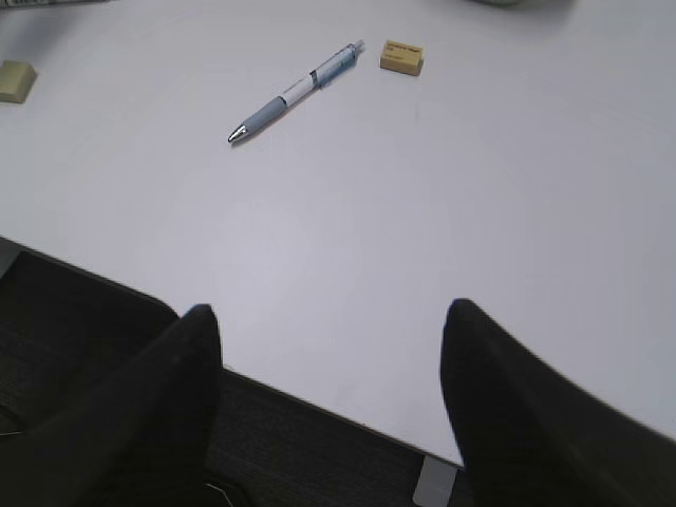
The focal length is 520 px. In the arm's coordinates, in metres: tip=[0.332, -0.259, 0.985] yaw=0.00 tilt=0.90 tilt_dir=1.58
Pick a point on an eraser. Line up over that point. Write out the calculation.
Eraser: at (405, 58)
Spot straight below the gripper: (333, 482)
Offset right in the image ≈ 0.061 m
Offset up in the image ≈ 0.288 m
Image right, in the arm's axes = (cos(yaw), sin(yaw)) = (cos(0.00), sin(0.00)) = (1.000, 0.000)
Image up, in the arm's axes = (-sin(yaw), cos(yaw)) = (0.000, 1.000)
Move = offset right * image right + offset up * image up = 0.061 * (1.000, 0.000) + 0.288 * (0.000, 1.000) = (0.061, 0.288) m
New position = tip + move = (0.332, -0.259) + (0.061, 0.288) = (0.393, 0.029) m
Distance to move = sqrt(0.061^2 + 0.288^2) = 0.294 m
Lined up before the move (within 0.02 m)? 0.294 >= 0.02, so no
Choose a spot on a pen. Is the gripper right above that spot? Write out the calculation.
Pen: at (343, 58)
Spot straight below the gripper: (333, 482)
Offset right in the image ≈ 0.011 m
Offset up in the image ≈ 0.290 m
Image right, in the arm's axes = (cos(yaw), sin(yaw)) = (cos(0.00), sin(0.00)) = (1.000, 0.000)
Image up, in the arm's axes = (-sin(yaw), cos(yaw)) = (0.000, 1.000)
Move = offset right * image right + offset up * image up = 0.011 * (1.000, 0.000) + 0.290 * (0.000, 1.000) = (0.011, 0.290) m
New position = tip + move = (0.332, -0.259) + (0.011, 0.290) = (0.343, 0.031) m
Distance to move = sqrt(0.011^2 + 0.290^2) = 0.290 m
Lined up (within 0.02 m)? 0.290 >= 0.02, so no
